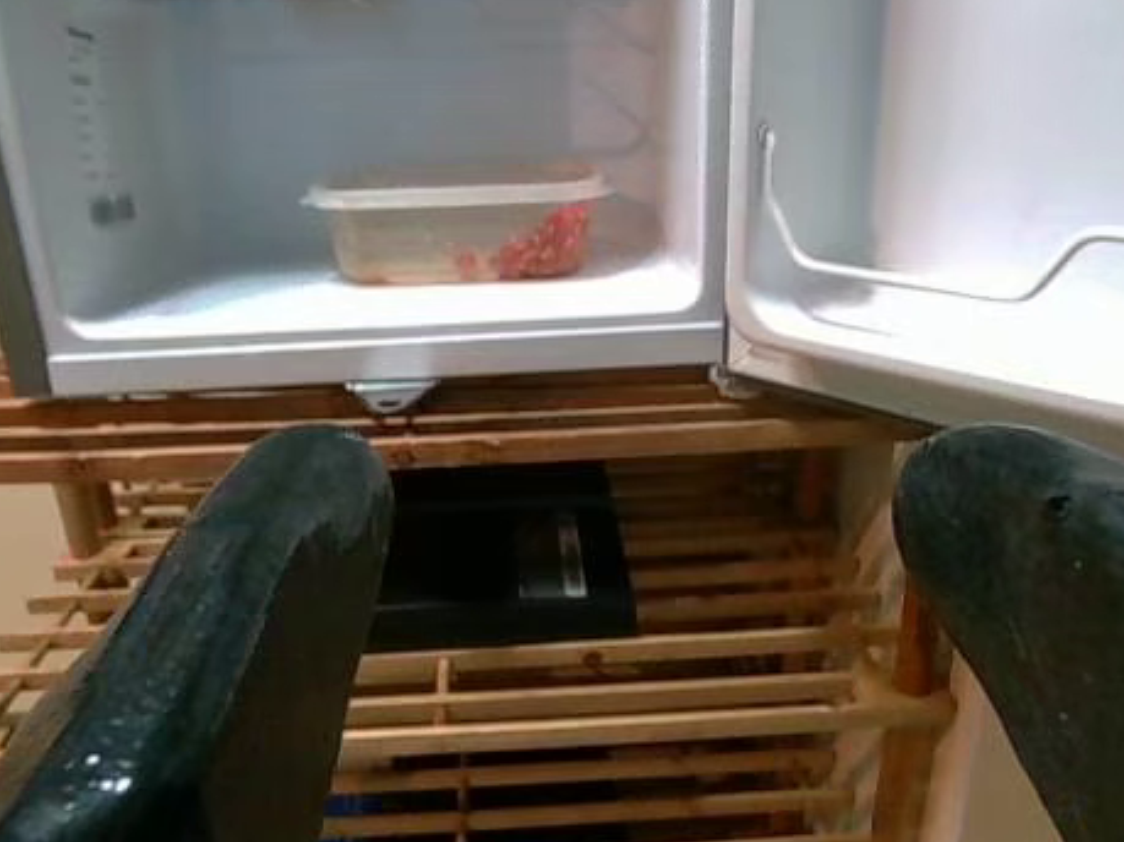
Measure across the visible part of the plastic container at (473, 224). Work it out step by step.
Actual size: about 15.2 cm
Edge pixels: (330, 232), (589, 219)
Size in pixels = sqrt((589 - 330)^2 + (232 - 219)^2) = 259 px
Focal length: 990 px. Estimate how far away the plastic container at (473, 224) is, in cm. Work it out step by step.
Distance = focal length * actual size / size in pixels = 990 * 15.2 / 259 = 58.1 cm
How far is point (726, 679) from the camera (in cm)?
59.0
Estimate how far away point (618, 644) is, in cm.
60.3
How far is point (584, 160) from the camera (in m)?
0.680
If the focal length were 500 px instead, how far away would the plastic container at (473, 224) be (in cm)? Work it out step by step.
Distance = focal length * actual size / size in pixels = 500 * 15.2 / 259 = 29.3 cm
